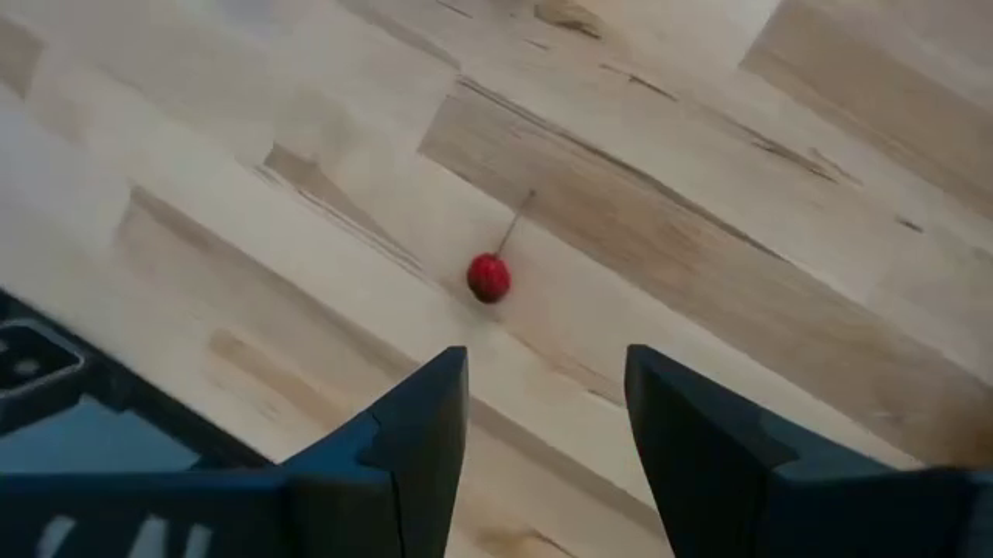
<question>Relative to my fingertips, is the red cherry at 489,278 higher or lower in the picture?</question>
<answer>higher</answer>
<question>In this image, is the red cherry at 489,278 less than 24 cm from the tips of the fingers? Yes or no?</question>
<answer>yes</answer>
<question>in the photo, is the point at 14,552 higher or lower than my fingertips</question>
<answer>lower</answer>
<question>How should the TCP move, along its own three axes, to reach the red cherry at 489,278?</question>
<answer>1.6 cm to the left, 2.2 cm down, 11.4 cm forward</answer>
